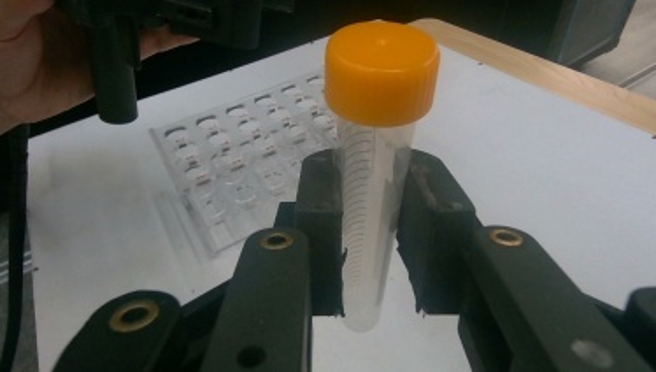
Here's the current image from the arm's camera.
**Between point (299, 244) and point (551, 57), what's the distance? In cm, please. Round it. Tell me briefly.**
Around 168 cm, point to point.

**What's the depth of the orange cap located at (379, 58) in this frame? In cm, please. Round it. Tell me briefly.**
The depth is 6 cm.

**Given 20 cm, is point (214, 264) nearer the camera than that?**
No

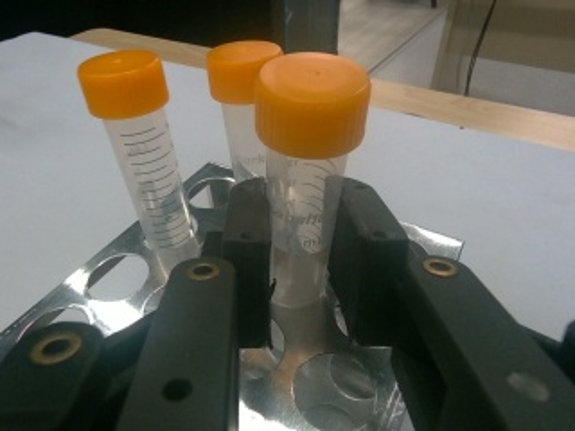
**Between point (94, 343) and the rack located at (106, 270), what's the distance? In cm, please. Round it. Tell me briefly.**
Around 7 cm, point to point.

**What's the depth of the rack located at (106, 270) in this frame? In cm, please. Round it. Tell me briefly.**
The depth is 12 cm.

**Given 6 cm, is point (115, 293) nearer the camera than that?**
No

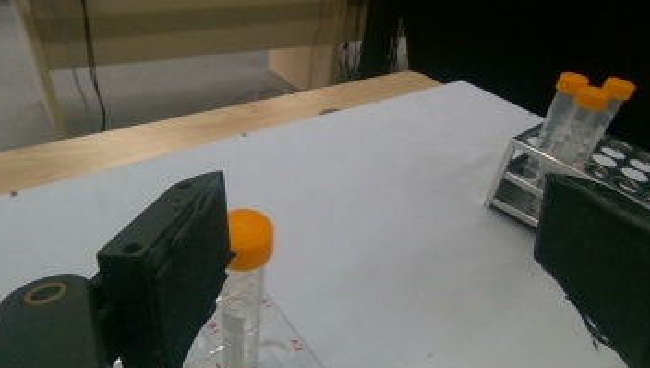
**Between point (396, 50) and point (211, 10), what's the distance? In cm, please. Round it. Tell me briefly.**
Around 71 cm, point to point.

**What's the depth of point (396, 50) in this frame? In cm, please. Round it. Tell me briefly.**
The depth is 158 cm.

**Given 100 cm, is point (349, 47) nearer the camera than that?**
No

